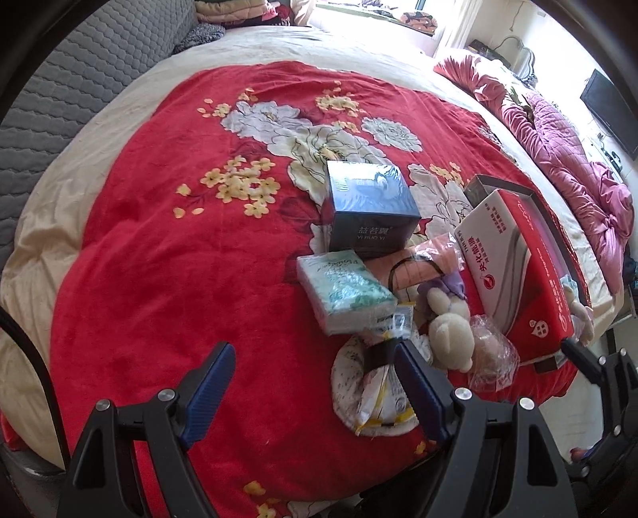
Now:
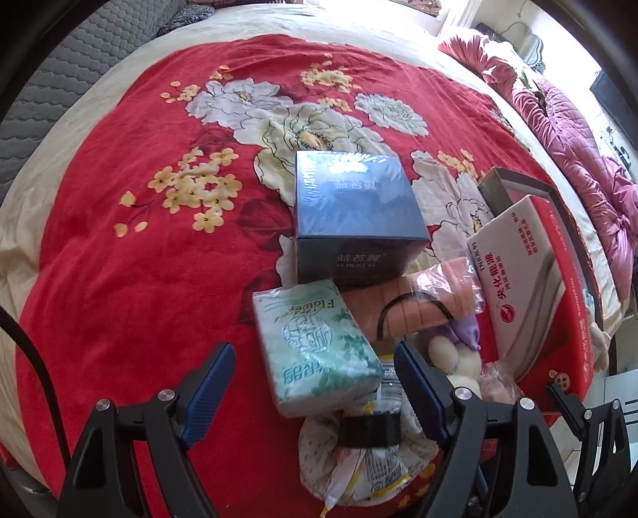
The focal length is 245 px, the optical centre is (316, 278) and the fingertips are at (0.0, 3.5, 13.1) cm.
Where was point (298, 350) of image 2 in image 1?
[337, 283]
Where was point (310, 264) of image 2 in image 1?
[338, 237]
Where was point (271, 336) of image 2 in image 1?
[317, 278]
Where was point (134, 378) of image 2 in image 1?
[189, 328]
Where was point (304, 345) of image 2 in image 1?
[341, 281]
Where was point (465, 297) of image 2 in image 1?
[450, 257]
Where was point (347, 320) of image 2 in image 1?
[367, 272]
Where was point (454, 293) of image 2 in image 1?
[442, 255]
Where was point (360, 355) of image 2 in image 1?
[379, 289]
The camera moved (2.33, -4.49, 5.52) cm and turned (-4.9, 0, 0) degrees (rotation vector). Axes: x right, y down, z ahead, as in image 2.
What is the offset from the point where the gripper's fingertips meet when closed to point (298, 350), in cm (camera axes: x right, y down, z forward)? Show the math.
Same point in image 1: (337, 283)
Lens distortion: small
Corrected for the turn = (337, 283) rotated by (4.9, 0, 0) degrees = (337, 262)
Shift in y = 262 - 350 = -88 px
Pixels from centre = 262 - 278 = -16 px
Depth = (focal length * move down - pixels from centre * move ahead) / shift = (245 * (-4.49) - (-16) * 5.52) / (-88) = (-1100.05 - (-88.32)) / (-88) = -1011.73 / (-88) = 11.5 cm
Right of the camera = (x - centre x) * depth / focal length = (298 - 316) * 11.5 / 245 = -0.8 cm
Down from the camera = (y - centre y) * depth / focal length = (350 - 278) * 11.5 / 245 = 3.4 cm
From the fingertips = (right, down, depth) - fingertips = (-0.8, 3.4, 11.5) - (0.0, 3.5, 13.1) = (-0.8, -0.1, -1.6) cm
Between the fingers? yes
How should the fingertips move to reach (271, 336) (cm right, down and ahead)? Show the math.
Same point in image 1: (317, 278)
Lens distortion: small
Corrected for the turn = (317, 278) rotated by (4.9, 0, 0) degrees = (317, 257)
Shift in y = 257 - 336 = -79 px
Pixels from centre = 257 - 278 = -21 px
Depth = (focal length * move down - pixels from centre * move ahead) / shift = (245 * (-4.49) - (-21) * 5.52) / (-79) = (-1100.05 - (-115.92)) / (-79) = -984.13 / (-79) = 12.5 cm
Right of the camera ≈ -2.4 cm
Down from the camera ≈ 3.1 cm
From the fingertips = (right, down, depth) - fingertips = (-2.4, 3.1, 12.5) - (0.0, 3.5, 13.1) = (-2.4, -0.4, -0.6) cm
Between the fingers? maybe
